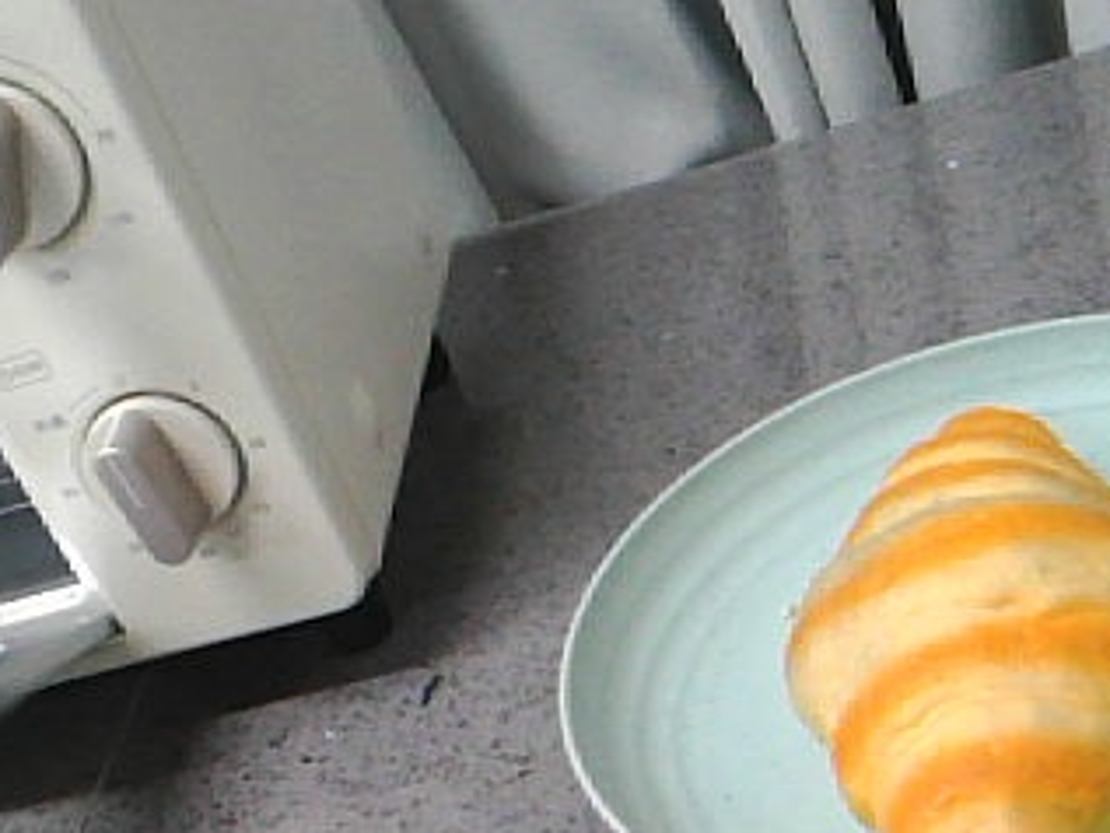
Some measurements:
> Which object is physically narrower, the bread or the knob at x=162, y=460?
the knob
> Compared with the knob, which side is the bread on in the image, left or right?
right
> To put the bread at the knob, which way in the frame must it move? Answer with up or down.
up
